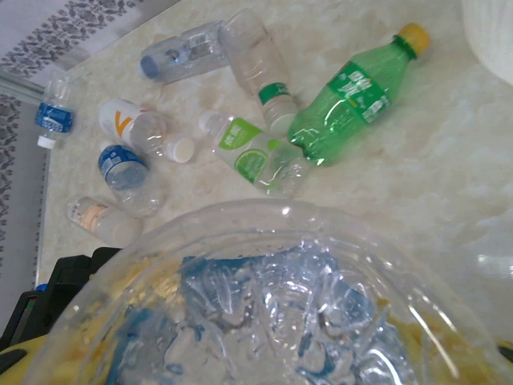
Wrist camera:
Question: Where would the green plastic bottle be in the camera's coordinate system (x right, y up, z backward)? Give x, y, z in cm.
Answer: (10.1, 10.1, -29.5)

Question: What would the coordinates of the blue label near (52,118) be in the camera's reference frame (x right, y up, z backward), in cm?
Answer: (-42.4, 16.1, -64.9)

